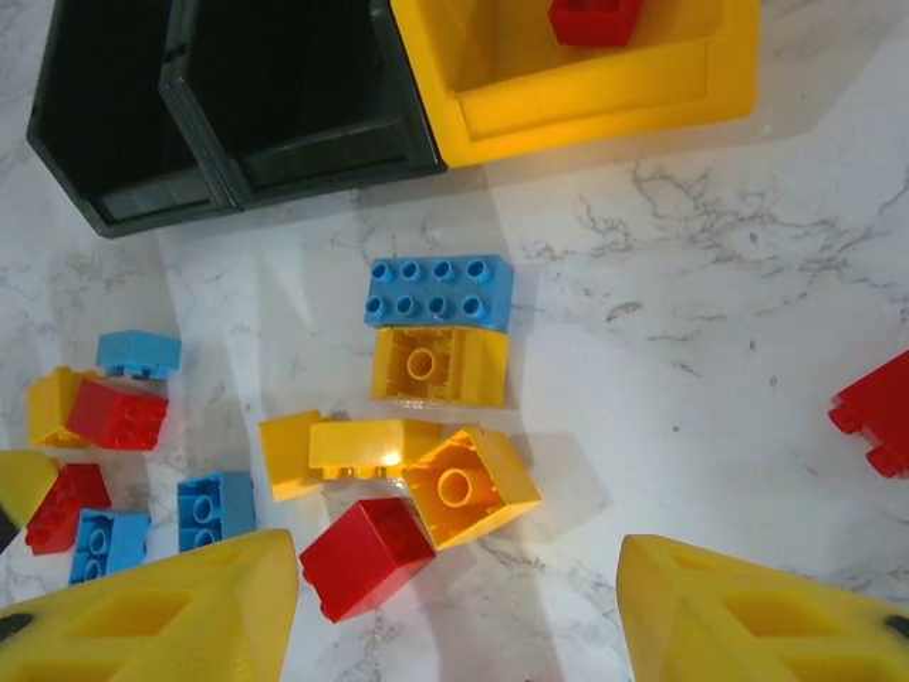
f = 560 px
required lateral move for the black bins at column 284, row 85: left
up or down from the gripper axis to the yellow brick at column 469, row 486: down
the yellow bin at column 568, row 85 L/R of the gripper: right
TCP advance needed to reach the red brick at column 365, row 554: 9.4 cm
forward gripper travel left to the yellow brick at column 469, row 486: 8.7 cm
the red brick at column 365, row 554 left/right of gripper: left
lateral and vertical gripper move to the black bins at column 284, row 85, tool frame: left by 9.9 cm, then up by 7.4 cm
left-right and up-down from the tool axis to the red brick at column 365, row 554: left by 3.6 cm, then down by 9.3 cm
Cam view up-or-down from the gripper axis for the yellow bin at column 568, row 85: up
